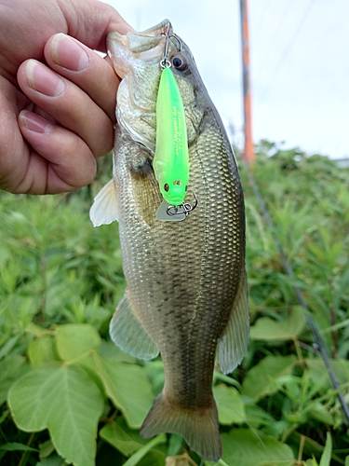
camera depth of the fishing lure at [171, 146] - 219 mm
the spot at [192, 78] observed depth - 274 mm
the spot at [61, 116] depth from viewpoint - 285 mm
